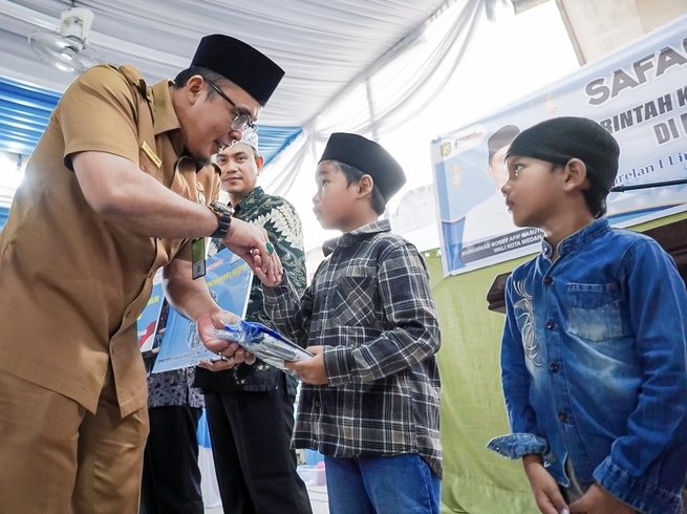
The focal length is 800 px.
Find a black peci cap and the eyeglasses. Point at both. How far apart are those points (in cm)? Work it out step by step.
Black peci cap: pixel (572, 146), depth ~ 150.1 cm
Eyeglasses: pixel (240, 115), depth ~ 170.7 cm
Difference in the image plane ~ 65.9 cm
Depth difference = 170.7 - 150.1 = 20.6 cm
Straight-line distance = sqrt(difference in the image plane**2 + depth difference**2) = sqrt(65.9**2 + 20.6**2) = 69.0 cm
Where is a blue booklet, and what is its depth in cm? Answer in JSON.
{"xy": [223, 293], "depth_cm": 207.3}
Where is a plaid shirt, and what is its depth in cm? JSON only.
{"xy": [366, 348], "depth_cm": 160.8}
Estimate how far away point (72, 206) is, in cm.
144.1
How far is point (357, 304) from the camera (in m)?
1.755
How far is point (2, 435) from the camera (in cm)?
133.9
